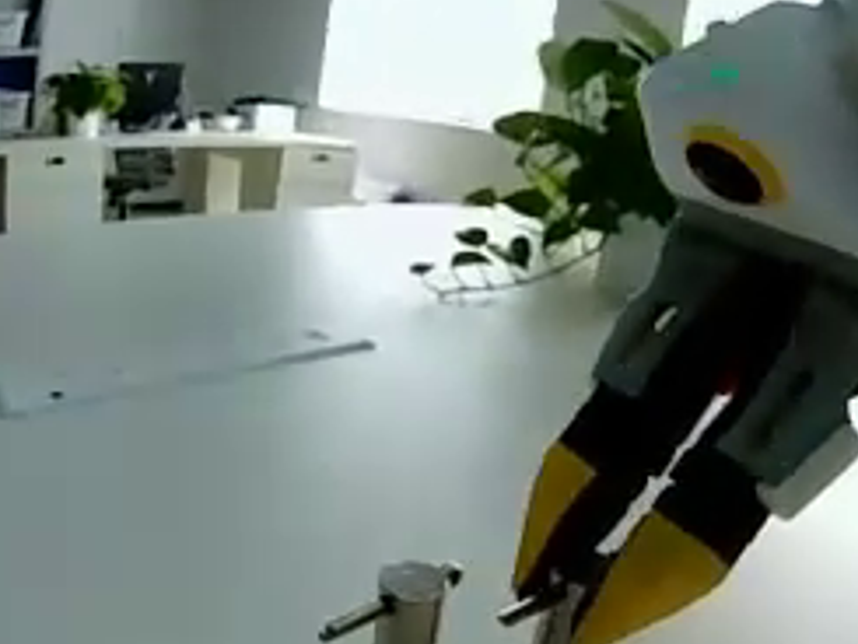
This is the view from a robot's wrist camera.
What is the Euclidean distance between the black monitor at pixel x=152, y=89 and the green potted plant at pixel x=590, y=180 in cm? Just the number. 338.2
